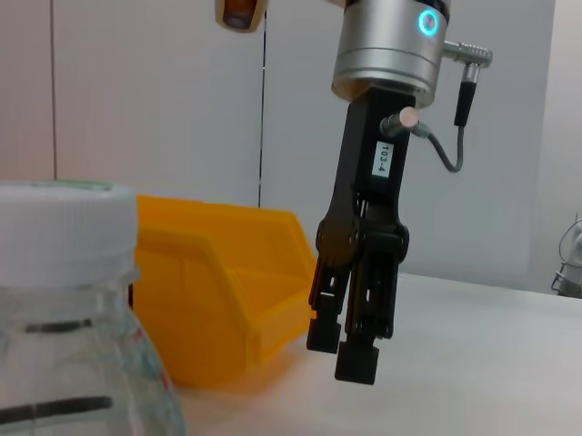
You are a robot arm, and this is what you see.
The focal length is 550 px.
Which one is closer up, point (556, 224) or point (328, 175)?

point (328, 175)

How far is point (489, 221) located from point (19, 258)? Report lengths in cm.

74.1 cm

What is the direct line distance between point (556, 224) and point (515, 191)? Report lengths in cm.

164.8 cm

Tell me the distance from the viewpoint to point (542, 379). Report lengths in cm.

45.9 cm

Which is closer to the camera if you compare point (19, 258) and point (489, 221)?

point (19, 258)

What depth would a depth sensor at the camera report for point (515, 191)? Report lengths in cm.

74.7 cm

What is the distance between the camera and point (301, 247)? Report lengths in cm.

49.3 cm

